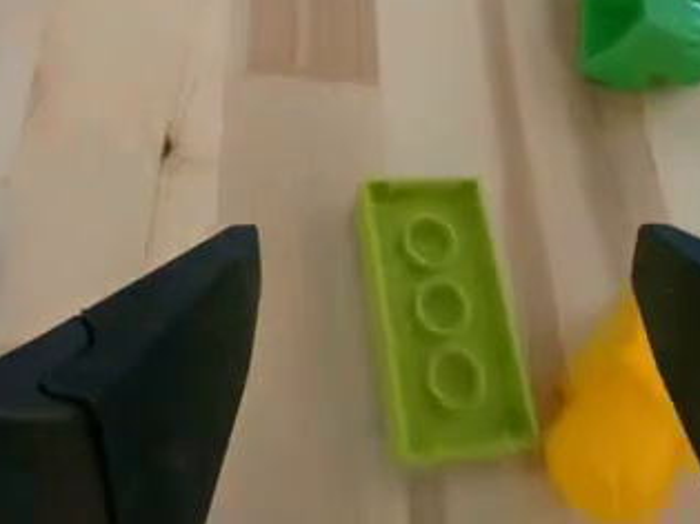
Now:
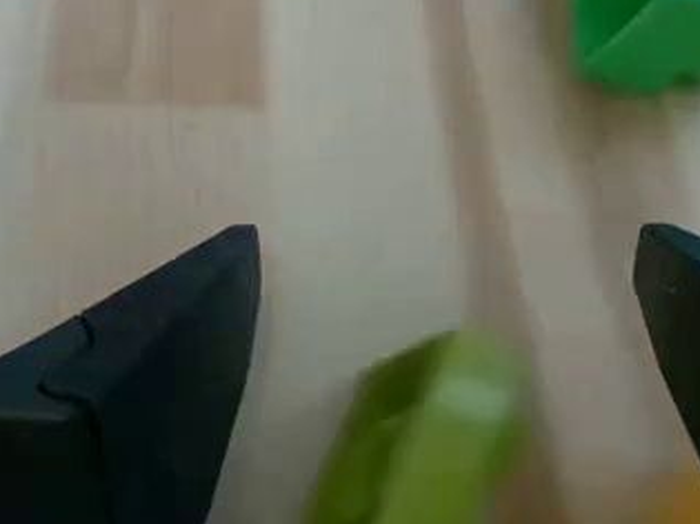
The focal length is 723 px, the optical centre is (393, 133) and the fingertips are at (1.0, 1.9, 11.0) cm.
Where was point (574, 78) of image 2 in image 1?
[579, 74]
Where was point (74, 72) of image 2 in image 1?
[263, 56]
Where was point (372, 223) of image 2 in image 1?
[445, 169]
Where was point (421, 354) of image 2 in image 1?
[471, 278]
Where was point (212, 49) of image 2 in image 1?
[344, 46]
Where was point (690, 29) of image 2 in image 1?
[659, 48]
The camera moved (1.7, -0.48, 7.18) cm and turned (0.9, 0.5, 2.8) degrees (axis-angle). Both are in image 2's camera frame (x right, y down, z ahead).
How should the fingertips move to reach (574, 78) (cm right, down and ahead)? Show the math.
In image 1: (579, 74)
Lens distortion: small
Corrected for the turn = (579, 74) rotated by (-0.9, -0.5, -2.8) degrees = (569, 77)
Shift in x = 569 - 574 = -5 px, too small to triangulate
Estimated depth ~ 15.5 cm
Right of the camera = (x - centre x) * depth / focal length = (574 - 393) * 15.5 / 723 = 3.9 cm
Down from the camera = (y - centre y) * depth / focal length = (78 - 133) * 15.5 / 723 = -1.2 cm
From the fingertips = (right, down, depth) - fingertips = (3.9, -1.2, 15.5) - (1.0, 1.9, 11.0) = (2.9, -3.1, 4.5) cm
Is that point where the fingertips would close? no
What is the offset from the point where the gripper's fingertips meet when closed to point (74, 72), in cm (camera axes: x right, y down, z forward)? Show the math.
In image 1: (263, 56)
Lens distortion: small
Corrected for the turn = (263, 56) rotated by (-0.9, -0.5, -2.8) degrees = (253, 74)
Shift in x = 253 - 74 = 179 px
Pixels from centre = 253 - 393 = -140 px
Depth = (focal length * move right - pixels from centre * move ahead) / shift = (723 * 1.7 - (-140) * 7.18) / 179 = (1229.1 - (-1005.2)) / 179 = 2234.3 / 179 = 12.5 cm
Right of the camera = (x - centre x) * depth / focal length = (74 - 393) * 12.5 / 723 = -5.5 cm
Down from the camera = (y - centre y) * depth / focal length = (72 - 133) * 12.5 / 723 = -1.1 cm
From the fingertips = (right, down, depth) - fingertips = (-5.5, -1.1, 12.5) - (1.0, 1.9, 11.0) = (-6.5, -3.0, 1.5) cm
Is that point where the fingertips would close? no
